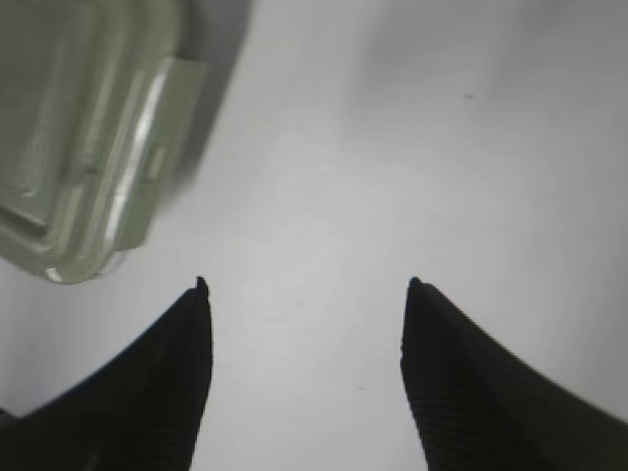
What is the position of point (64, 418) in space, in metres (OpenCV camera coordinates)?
(-0.034, 0.025, 0.070)

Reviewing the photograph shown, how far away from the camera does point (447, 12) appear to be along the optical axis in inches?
7.90

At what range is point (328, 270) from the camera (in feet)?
0.815

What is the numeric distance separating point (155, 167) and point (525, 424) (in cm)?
16.0

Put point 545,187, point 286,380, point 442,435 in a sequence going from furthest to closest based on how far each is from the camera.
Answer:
point 286,380
point 545,187
point 442,435

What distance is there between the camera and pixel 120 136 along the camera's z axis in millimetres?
183

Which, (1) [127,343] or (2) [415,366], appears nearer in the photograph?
(2) [415,366]

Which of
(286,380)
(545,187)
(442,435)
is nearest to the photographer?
(442,435)

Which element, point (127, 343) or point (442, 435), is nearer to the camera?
point (442, 435)

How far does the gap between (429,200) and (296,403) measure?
134mm

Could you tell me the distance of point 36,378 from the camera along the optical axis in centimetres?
31.5

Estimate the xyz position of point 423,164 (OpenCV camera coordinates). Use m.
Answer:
(0.048, -0.031, 0.222)

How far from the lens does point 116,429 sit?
0.220ft

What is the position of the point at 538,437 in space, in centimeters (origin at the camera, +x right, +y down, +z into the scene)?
(2.8, 2.5, 6.5)

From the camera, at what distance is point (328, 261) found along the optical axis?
247 millimetres

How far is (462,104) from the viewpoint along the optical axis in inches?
8.30

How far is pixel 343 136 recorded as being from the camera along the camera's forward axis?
0.226 meters

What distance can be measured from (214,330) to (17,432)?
0.691 feet

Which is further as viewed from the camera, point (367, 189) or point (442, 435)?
point (367, 189)

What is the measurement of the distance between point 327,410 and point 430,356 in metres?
0.189

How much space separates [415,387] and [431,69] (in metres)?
0.144

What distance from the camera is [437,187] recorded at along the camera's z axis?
22.4cm

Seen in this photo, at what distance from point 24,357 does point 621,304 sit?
32.5 centimetres
